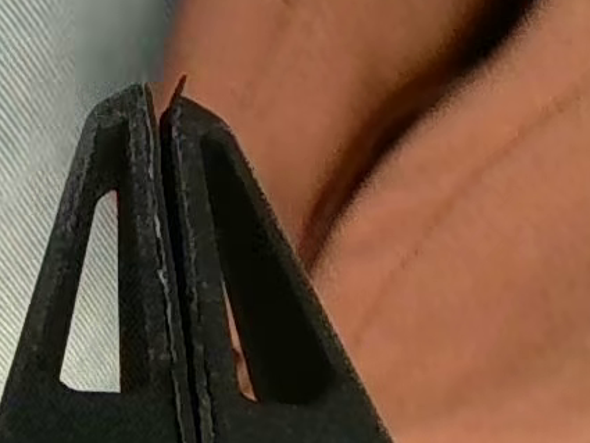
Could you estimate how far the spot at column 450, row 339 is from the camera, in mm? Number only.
199
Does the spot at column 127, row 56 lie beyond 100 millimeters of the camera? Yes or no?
yes
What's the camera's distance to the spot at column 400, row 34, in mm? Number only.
158
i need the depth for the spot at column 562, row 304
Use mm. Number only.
200
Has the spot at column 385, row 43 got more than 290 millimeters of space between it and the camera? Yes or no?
no
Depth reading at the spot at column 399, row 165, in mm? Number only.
163
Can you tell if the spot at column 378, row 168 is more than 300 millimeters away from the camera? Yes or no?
no
